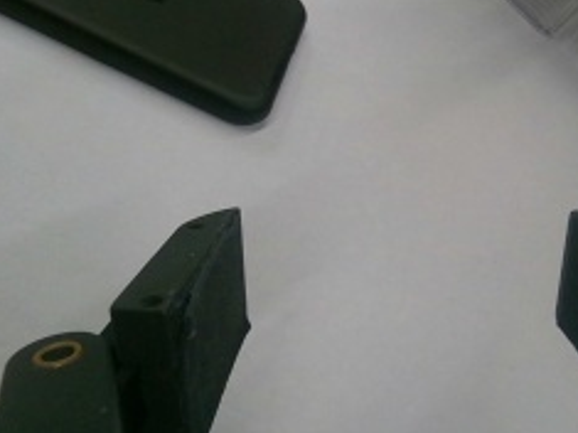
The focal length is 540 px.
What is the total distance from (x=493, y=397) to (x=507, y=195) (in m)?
0.098

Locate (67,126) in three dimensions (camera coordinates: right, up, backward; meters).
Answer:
(-0.068, 0.028, -0.176)

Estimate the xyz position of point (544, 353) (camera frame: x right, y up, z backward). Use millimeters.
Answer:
(102, -54, -200)

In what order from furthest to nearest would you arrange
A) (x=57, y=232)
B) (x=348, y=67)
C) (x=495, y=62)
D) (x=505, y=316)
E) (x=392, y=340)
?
1. (x=495, y=62)
2. (x=348, y=67)
3. (x=505, y=316)
4. (x=392, y=340)
5. (x=57, y=232)

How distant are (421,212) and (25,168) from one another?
13.9 centimetres

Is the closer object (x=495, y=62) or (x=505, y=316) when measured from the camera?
(x=505, y=316)

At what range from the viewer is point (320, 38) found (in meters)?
0.243

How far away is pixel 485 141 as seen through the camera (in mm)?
252

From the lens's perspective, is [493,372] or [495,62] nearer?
[493,372]

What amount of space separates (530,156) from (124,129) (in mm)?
191

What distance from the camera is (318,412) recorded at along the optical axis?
157mm

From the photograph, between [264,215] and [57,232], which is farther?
[264,215]

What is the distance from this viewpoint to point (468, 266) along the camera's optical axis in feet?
0.681

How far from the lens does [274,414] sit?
15.3 cm

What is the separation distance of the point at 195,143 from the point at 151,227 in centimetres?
3.7

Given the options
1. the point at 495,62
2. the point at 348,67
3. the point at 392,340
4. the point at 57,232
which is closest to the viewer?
the point at 57,232

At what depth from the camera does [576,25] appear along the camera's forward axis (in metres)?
0.352

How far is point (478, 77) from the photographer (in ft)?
0.903

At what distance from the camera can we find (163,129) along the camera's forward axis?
0.188 m

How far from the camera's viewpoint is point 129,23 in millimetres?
193

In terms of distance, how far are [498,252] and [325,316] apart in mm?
90

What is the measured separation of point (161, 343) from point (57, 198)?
0.108 meters

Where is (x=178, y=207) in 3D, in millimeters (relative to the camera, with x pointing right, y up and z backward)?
(-35, 3, -175)
